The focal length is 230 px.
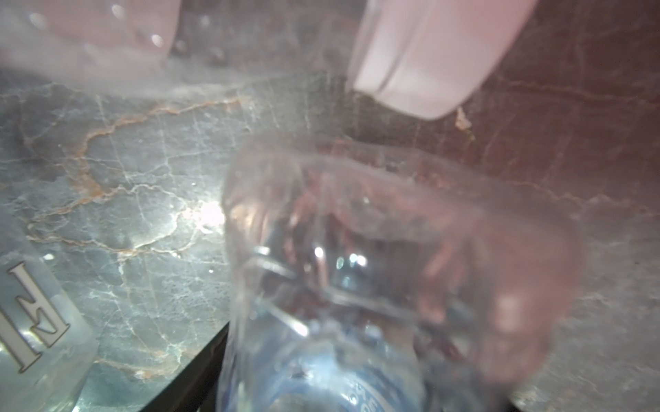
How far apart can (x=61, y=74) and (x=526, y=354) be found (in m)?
0.211

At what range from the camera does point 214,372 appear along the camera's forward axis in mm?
74

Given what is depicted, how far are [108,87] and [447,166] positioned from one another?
117 millimetres

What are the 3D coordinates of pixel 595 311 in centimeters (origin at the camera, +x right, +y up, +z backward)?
(11.6, -4.5, -10.0)

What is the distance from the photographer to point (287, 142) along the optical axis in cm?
8.0

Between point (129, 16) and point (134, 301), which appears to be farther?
point (134, 301)

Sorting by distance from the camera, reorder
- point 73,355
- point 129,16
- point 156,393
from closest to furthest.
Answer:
point 129,16, point 73,355, point 156,393

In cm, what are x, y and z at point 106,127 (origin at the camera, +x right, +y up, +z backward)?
(-7.6, 2.4, -8.1)

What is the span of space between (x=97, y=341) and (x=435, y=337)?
0.153 m

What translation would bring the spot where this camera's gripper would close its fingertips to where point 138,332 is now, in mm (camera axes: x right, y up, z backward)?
(-88, -9, -16)

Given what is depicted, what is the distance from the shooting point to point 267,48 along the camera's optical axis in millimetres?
72

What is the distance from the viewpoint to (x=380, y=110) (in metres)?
0.077

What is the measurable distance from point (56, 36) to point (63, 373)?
0.113 metres

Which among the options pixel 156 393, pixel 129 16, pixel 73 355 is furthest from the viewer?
pixel 156 393

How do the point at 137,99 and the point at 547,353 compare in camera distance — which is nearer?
the point at 137,99

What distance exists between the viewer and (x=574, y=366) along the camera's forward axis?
110 millimetres

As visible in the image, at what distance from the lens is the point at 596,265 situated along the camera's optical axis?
9.3cm

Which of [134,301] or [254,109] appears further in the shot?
[134,301]

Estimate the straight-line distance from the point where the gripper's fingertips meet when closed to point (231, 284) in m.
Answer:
0.043

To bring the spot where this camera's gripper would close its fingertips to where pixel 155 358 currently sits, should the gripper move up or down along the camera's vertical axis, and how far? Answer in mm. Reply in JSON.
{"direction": "down", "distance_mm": 23}

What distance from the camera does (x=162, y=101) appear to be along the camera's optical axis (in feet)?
0.255

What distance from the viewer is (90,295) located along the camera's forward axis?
0.340 ft

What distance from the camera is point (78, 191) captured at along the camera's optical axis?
0.290ft

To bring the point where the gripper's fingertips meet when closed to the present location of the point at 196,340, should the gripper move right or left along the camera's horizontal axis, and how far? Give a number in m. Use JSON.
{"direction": "left", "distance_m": 0.061}

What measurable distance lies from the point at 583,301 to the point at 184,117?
0.565 ft

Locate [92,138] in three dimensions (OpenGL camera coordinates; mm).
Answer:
(-82, 20, -82)
